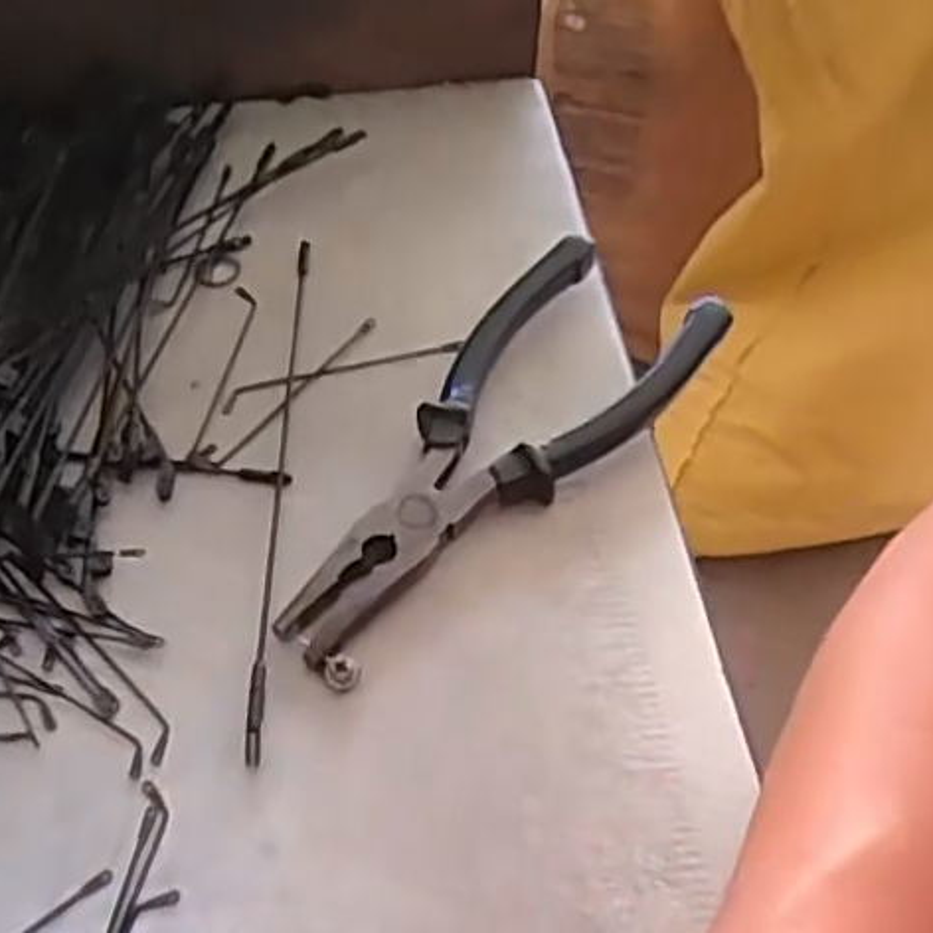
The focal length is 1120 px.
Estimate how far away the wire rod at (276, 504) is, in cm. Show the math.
Opposite edges: (303, 239), (249, 766)
Physical size across the view: about 17.0 cm
Apparent size = sqrt((303 - 249)^2 + (766 - 239)^2) = 530 px
Depth = focal length * physical size / apparent size = 1120 * 17.0 / 530 = 35.9 cm
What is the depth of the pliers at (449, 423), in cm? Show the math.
Opposite edges: (273, 633), (725, 305)
Physical size across the view: about 17.6 cm
Apparent size = sqrt((725 - 273)^2 + (633 - 305)^2) = 558 px
Depth = focal length * physical size / apparent size = 1120 * 17.6 / 558 = 35.3 cm
